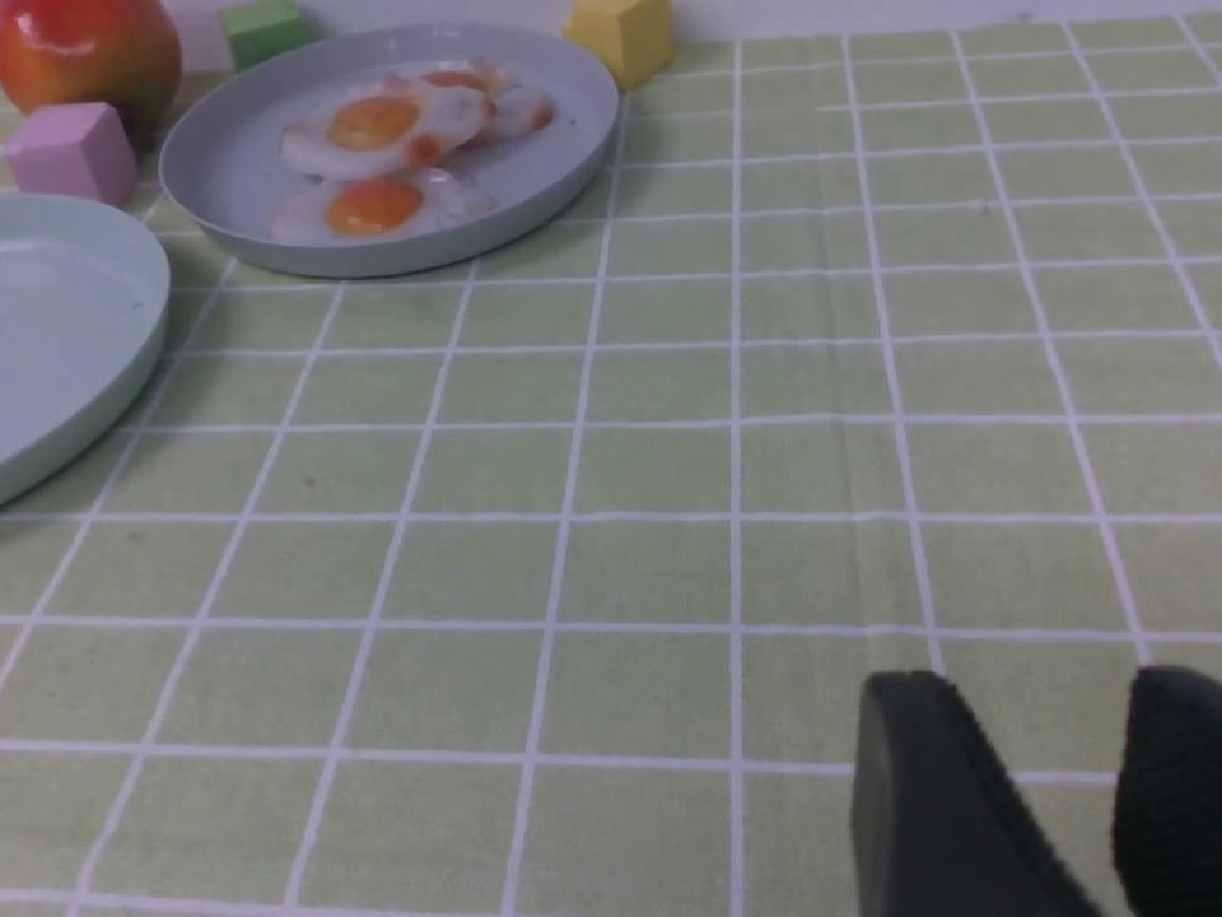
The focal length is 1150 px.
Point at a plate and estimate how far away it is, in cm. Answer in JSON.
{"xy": [227, 180], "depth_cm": 48.4}
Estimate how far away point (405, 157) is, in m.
0.466
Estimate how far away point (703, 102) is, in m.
0.498
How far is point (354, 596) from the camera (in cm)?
31.5
